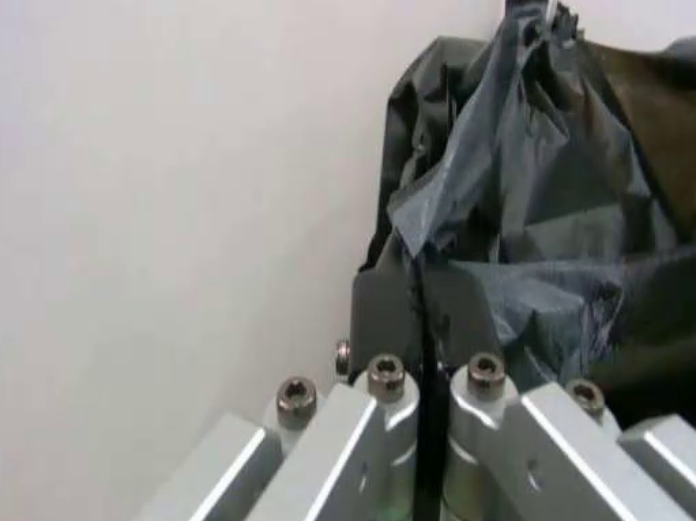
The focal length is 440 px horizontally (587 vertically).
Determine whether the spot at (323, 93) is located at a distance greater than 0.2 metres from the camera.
yep
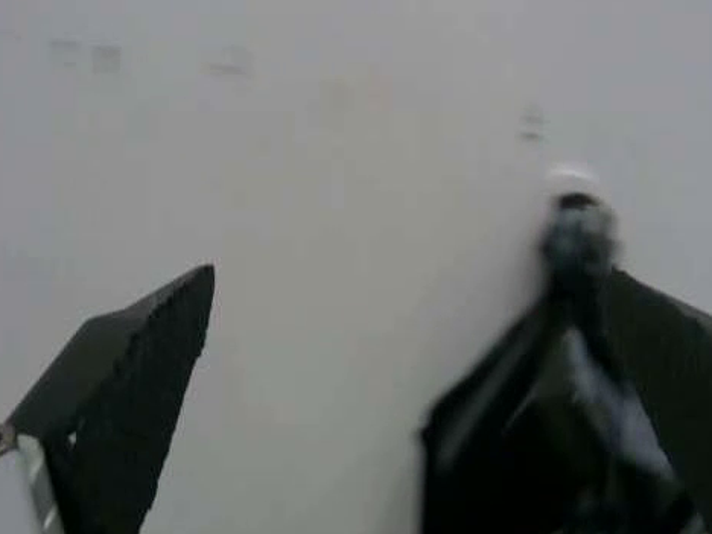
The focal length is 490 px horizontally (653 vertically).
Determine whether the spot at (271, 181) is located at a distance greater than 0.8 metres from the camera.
nope
